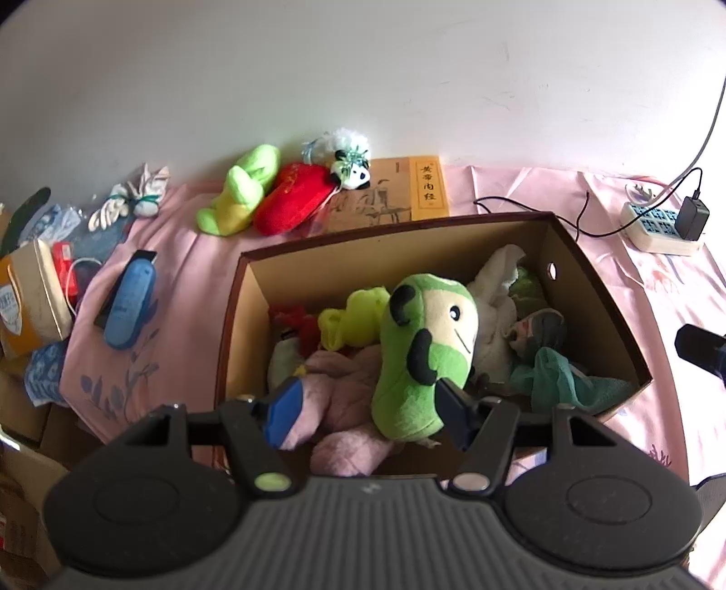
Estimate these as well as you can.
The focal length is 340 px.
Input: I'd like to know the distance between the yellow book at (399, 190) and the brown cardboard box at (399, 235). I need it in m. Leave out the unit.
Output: 0.224
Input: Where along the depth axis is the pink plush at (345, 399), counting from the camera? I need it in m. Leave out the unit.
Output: 0.232
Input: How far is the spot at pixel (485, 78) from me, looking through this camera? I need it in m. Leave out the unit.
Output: 0.439
